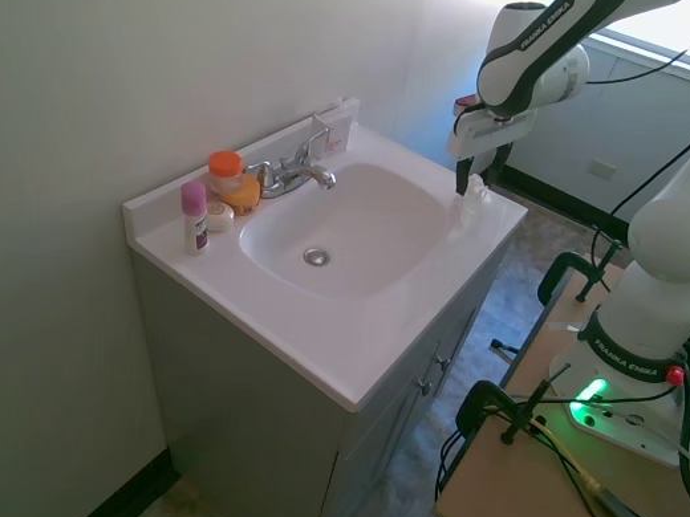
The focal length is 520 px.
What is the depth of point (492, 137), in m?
0.957
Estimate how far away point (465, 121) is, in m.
0.903
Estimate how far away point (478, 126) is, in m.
0.913
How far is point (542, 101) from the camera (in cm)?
78.1
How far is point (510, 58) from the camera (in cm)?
73.7
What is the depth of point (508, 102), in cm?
76.0
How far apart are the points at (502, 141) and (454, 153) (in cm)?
11.7
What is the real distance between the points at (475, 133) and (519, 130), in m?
0.125
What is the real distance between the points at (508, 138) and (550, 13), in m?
0.329
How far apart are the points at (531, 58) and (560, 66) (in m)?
0.083
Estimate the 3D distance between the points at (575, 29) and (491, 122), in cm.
27.9
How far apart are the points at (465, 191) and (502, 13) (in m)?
0.324
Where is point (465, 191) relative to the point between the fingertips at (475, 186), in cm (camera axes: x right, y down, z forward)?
-3.0, 1.5, -3.3
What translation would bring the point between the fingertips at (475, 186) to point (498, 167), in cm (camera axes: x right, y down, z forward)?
4.2, -3.5, -1.4
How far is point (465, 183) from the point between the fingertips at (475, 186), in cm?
6.0
